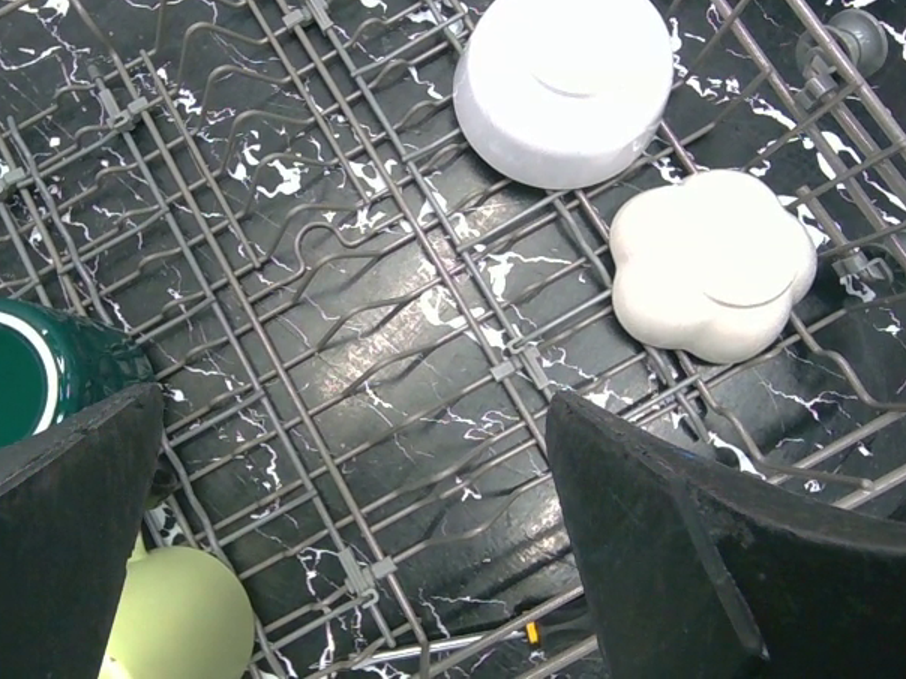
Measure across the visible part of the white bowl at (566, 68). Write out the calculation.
True size ≈ 9.9 cm
Edge pixels: (471, 37), (659, 119)
Size in the image = √((659 − 471)² + (119 − 37)²) = 205 px
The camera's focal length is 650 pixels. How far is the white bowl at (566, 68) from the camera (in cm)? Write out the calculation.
Depth = focal length × true size / size in the image = 650 × 9.9 / 205 = 31.4 cm
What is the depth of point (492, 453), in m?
0.334
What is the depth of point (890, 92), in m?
0.339
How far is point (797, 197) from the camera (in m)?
0.336
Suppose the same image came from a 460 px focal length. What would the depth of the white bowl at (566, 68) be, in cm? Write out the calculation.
Depth = focal length × true size / size in the image = 460 × 9.9 / 205 = 22.2 cm
